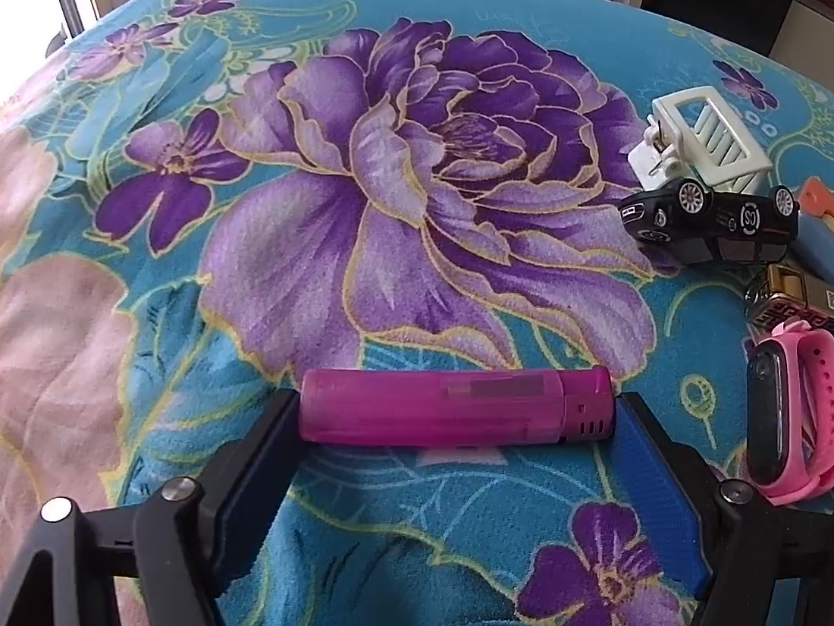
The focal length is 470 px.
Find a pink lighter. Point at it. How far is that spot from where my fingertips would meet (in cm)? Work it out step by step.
Where the fingertips would meet: pixel (452, 390), depth ~ 13.1 cm
Pink lighter: pixel (534, 404), depth ~ 11.2 cm
Forward = object depth - fingertip depth = 11.2 - 13.1 = -1.9 cm
Right of the fingertips ~ 2.1 cm
Down from the fingertips ~ -0.1 cm
Total distance = sqrt(forward**2 + right**2 + down**2) = sqrt((-1.9)**2 + 2.1**2 + (-0.1)**2) = 2.8 cm
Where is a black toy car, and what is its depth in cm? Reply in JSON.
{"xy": [699, 222], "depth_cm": 13.4}
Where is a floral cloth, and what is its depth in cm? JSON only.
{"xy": [286, 164], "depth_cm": 16.9}
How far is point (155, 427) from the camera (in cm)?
10.6
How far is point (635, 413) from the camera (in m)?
0.104
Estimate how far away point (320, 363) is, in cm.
12.5
